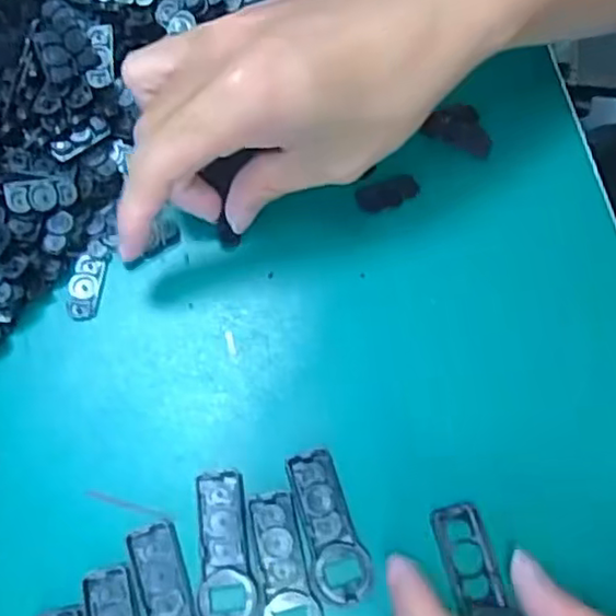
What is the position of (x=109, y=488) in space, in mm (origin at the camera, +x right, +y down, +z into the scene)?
(-76, 69, 275)

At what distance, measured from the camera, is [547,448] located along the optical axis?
0.287 metres

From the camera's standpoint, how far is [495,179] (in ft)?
1.038

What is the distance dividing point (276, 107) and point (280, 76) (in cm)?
1.1

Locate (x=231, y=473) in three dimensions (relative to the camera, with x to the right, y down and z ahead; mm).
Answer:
(-30, 63, 277)

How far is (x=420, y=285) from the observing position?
30.3 cm

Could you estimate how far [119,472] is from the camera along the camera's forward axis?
277 millimetres

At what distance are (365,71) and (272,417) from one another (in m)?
0.138

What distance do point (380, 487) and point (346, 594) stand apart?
40 mm

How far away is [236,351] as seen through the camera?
0.293 m

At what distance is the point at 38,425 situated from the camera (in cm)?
28.4

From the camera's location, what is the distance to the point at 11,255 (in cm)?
28.3

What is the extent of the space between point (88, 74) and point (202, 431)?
0.167 m

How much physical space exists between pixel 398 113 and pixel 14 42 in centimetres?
18.8

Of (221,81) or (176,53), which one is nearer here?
(221,81)

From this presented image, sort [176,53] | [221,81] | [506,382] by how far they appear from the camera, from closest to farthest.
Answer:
[221,81]
[176,53]
[506,382]

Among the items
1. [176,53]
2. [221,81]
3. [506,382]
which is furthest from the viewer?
[506,382]

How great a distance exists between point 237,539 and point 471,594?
0.285 ft

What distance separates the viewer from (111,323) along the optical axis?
0.296 m

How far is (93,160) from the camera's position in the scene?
29.9 cm

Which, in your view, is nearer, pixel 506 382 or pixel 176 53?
pixel 176 53

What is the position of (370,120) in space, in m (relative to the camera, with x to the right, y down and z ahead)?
(0.023, -0.067, 0.248)
